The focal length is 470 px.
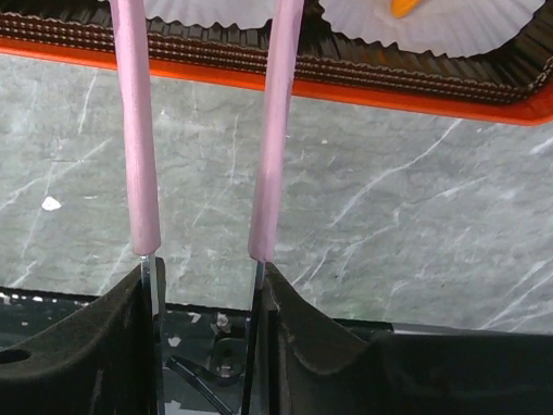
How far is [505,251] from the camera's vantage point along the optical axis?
0.938 feet

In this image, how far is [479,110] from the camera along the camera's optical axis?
0.162m

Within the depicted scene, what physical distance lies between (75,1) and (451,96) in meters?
0.128

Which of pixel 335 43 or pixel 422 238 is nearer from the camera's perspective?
pixel 335 43

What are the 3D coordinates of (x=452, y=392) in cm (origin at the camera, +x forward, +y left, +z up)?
(3.4, -1.2, -1.3)

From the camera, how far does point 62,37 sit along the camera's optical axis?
0.443 feet

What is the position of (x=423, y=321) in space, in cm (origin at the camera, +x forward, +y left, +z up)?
(32.4, -9.6, -7.5)

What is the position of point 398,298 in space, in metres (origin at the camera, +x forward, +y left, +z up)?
(0.308, -0.076, -0.057)

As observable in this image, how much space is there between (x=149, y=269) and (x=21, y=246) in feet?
0.546

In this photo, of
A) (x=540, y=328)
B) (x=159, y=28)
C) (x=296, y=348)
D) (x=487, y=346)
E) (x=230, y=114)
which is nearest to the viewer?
(x=487, y=346)

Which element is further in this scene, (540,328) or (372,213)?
(540,328)

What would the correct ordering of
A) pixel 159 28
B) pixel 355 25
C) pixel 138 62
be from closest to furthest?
pixel 138 62, pixel 159 28, pixel 355 25

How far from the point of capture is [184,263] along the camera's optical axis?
27.4cm

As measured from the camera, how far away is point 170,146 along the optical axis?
223 millimetres

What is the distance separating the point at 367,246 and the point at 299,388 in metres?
0.212

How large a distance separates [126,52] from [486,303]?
0.928 feet

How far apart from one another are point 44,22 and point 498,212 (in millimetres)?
237

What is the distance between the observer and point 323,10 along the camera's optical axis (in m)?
0.164

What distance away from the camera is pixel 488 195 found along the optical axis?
25.7 cm

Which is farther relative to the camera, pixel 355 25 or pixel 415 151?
pixel 415 151

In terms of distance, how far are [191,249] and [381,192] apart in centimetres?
10.9

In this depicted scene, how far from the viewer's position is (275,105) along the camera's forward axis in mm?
127

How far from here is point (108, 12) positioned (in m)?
0.147
